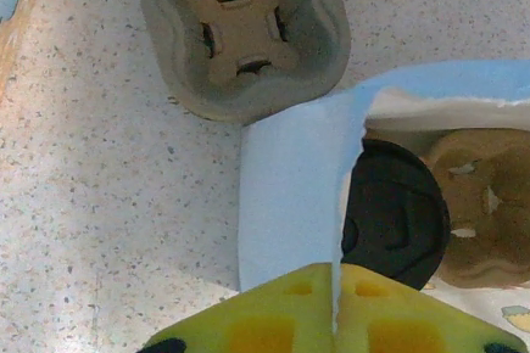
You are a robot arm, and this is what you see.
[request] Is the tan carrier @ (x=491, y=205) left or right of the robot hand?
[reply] The tan carrier @ (x=491, y=205) lies to the gripper's right.
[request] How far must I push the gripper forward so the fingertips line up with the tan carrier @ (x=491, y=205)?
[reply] The fingertips would come level with the tan carrier @ (x=491, y=205) after a forward move of 16.8 cm.
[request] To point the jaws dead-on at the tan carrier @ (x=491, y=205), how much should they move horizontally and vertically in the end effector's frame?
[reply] Aligning the claw with the tan carrier @ (x=491, y=205) in the end effector's frame takes 9.7 cm to the right and 10.7 cm down.
